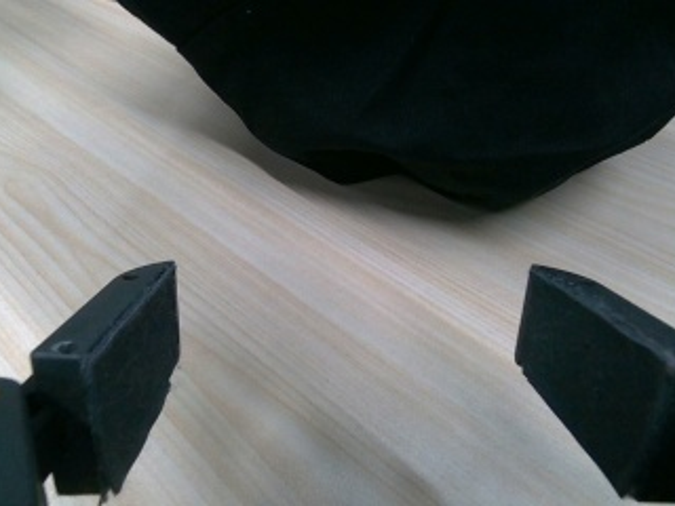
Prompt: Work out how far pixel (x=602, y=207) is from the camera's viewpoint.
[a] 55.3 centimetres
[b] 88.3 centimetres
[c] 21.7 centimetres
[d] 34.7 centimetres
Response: c

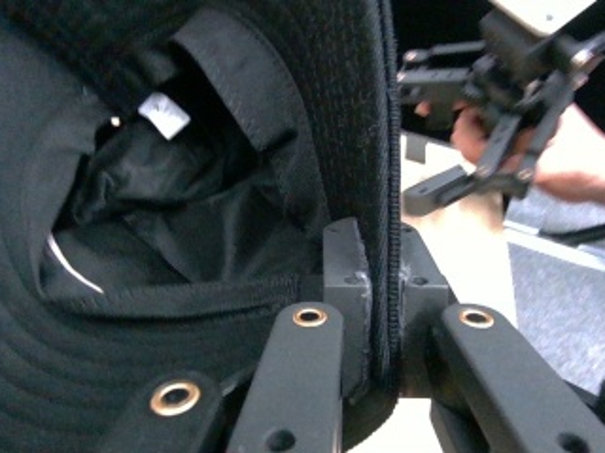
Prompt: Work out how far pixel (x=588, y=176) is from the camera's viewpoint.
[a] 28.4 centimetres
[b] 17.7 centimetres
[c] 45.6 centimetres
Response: a

